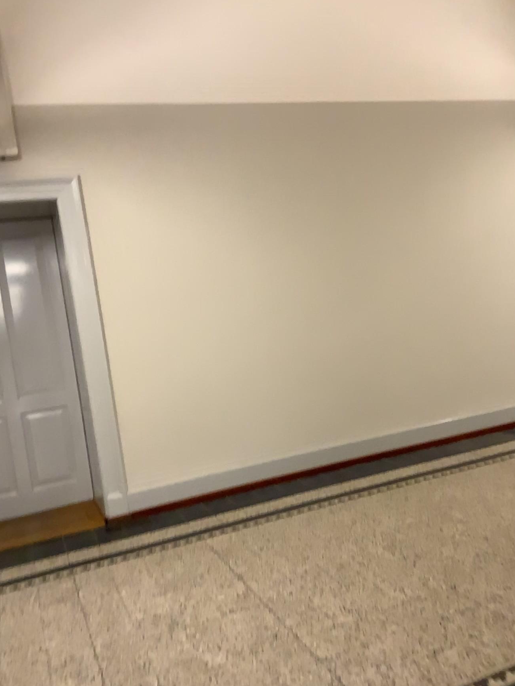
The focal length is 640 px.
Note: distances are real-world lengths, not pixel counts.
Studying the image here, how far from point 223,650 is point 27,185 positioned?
128 inches

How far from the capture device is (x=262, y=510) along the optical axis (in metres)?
4.53

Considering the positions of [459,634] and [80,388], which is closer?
[459,634]

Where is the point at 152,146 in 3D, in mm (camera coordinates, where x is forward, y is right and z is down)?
(4736, -777, -1451)

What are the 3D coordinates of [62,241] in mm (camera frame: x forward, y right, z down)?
(4507, -1369, -711)

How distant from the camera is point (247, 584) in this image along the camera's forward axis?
10.9ft

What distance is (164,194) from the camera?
15.7 feet

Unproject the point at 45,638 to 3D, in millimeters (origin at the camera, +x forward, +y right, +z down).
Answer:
(2990, -999, 1389)

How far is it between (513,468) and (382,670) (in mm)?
2704

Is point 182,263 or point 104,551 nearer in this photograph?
point 104,551

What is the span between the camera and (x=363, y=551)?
3.55 meters

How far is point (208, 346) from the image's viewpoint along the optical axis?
4.90m

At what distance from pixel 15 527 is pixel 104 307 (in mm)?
1702

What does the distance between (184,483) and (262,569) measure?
4.80ft

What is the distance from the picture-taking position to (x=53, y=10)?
447 cm

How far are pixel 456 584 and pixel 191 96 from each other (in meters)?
3.79

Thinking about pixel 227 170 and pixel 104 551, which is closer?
pixel 104 551

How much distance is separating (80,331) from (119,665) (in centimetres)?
244

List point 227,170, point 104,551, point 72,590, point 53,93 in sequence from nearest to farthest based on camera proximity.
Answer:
point 72,590 → point 104,551 → point 53,93 → point 227,170

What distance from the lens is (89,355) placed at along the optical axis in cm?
454

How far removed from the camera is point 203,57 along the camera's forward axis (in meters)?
4.78

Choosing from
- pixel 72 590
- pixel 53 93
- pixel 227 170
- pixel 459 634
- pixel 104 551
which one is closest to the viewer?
pixel 459 634

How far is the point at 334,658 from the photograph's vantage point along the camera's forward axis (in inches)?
99.3
